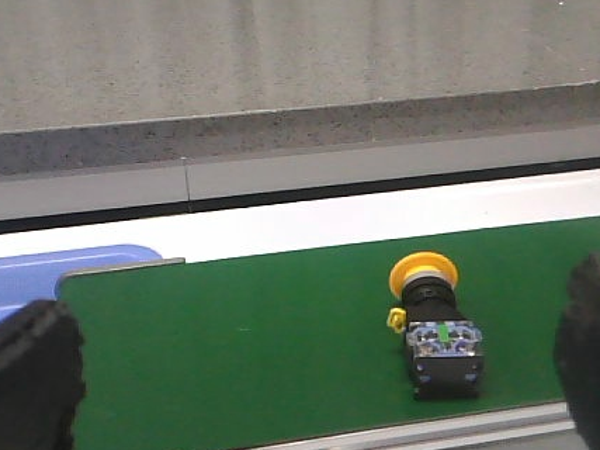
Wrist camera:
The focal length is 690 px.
Prompt: Is the distance from the camera to the spot at x=83, y=335 greater than the distance to the spot at x=54, y=220? (yes/no)
Response: no

Prompt: How far does the spot at x=174, y=71 lie from the point of view of this shot (inches)?
Response: around 26.4 inches

Prompt: distance from the spot at x=54, y=220 to the spot at x=486, y=324 (inches)?
Response: around 15.7 inches

Prompt: Which is nearest the camera out of the spot at x=544, y=203 and the spot at x=103, y=445?
Response: the spot at x=103, y=445

Prompt: Find the distance between the spot at x=486, y=324 and the camera. Report lengths in inches.
Response: around 15.2 inches

Prompt: How far away does the spot at x=388, y=44 sit from the point where this was shot (inches)?
Response: around 28.3 inches

